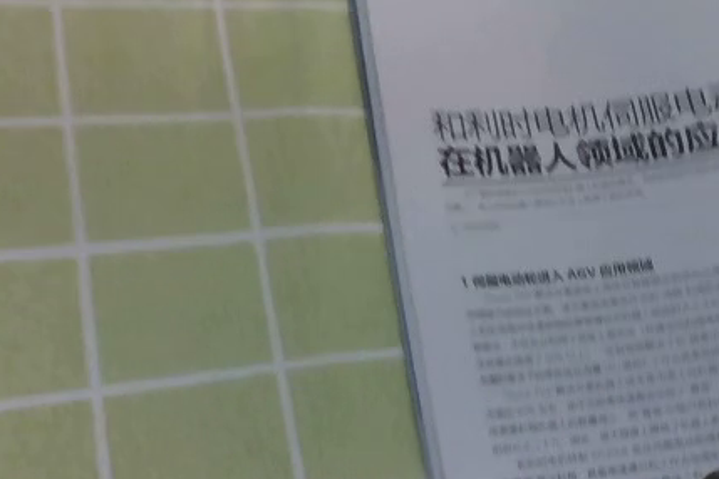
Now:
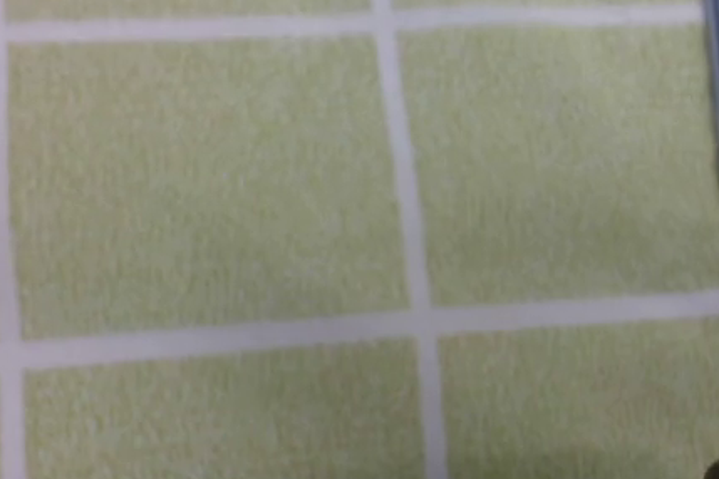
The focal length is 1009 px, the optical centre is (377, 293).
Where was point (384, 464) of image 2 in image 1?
[226, 331]
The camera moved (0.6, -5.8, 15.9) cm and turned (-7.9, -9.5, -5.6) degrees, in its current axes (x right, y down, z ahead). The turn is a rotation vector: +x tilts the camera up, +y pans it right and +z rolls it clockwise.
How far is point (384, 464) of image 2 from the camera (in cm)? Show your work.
In image 1: (226, 331)
Lens distortion: small
Corrected for the turn = (226, 331) rotated by (7.9, 9.5, 5.6) degrees = (398, 185)
Parallax in y = 185 − 464 = -279 px
Pixels from centre = 185 − 293 = -108 px
Depth = (focal length × move down − pixels from centre × move ahead) ÷ parallax = (1009 × (-5.8) − (-108) × 15.9) ÷ (-279) = (-5852.2 − (-1717.2)) ÷ (-279) = -4135 ÷ (-279) = 14.8 cm
